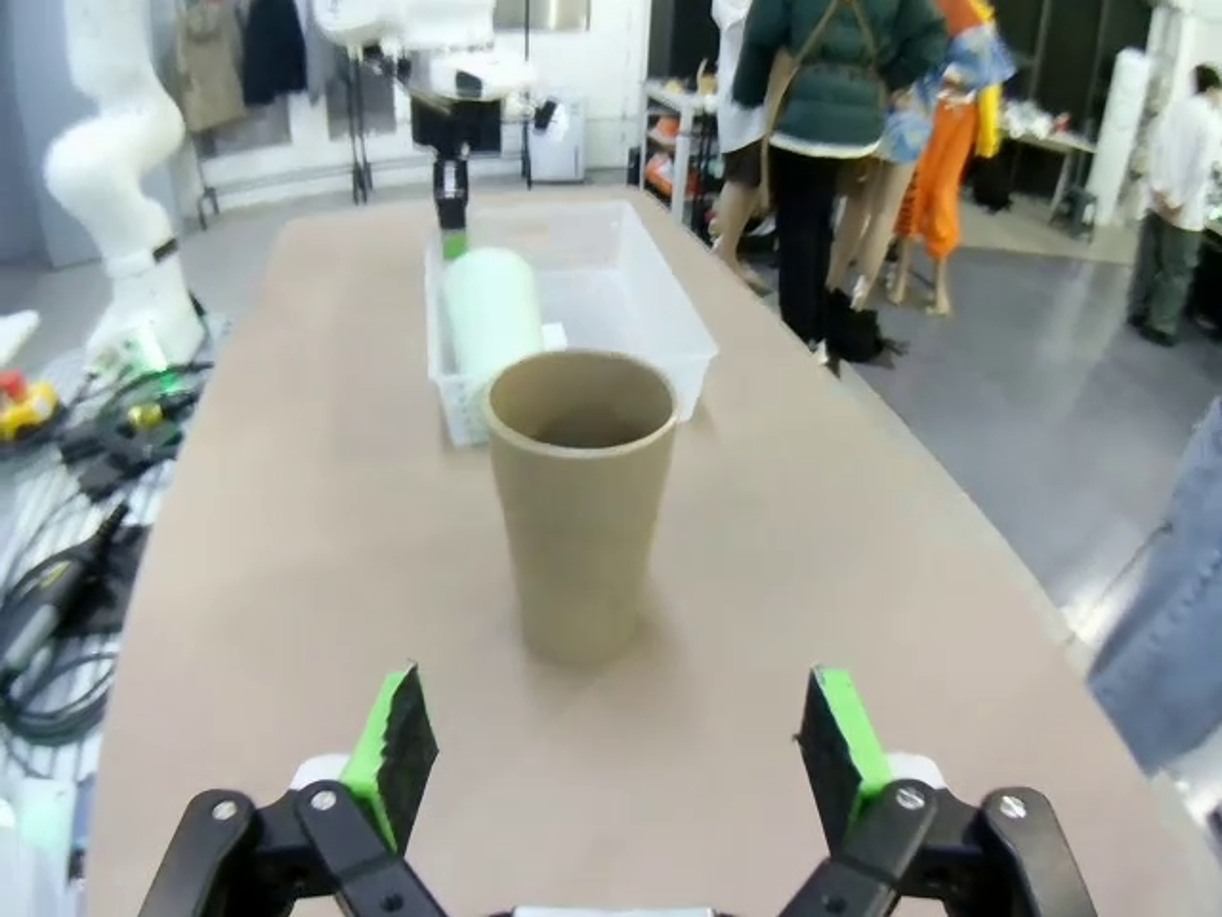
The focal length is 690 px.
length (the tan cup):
16.8 cm
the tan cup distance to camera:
35.2 cm
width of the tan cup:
6.9 cm
